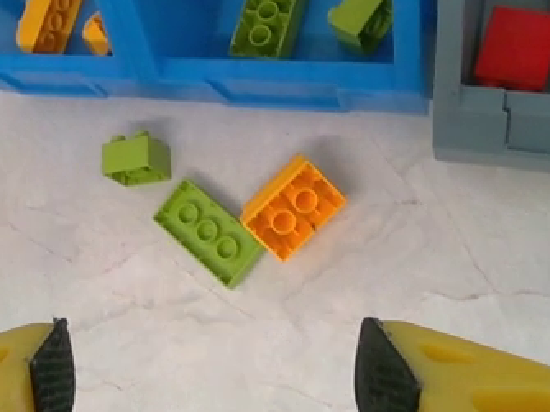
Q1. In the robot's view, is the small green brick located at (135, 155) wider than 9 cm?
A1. no

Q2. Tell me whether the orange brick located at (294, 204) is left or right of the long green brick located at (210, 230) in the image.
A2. right

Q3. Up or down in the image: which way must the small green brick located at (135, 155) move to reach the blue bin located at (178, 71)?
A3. up

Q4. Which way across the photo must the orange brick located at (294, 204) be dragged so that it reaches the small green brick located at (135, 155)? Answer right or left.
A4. left

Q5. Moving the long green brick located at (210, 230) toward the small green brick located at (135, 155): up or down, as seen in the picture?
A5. up

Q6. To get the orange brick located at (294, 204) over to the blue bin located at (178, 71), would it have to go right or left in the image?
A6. left

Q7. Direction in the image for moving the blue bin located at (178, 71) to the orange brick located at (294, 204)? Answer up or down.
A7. down

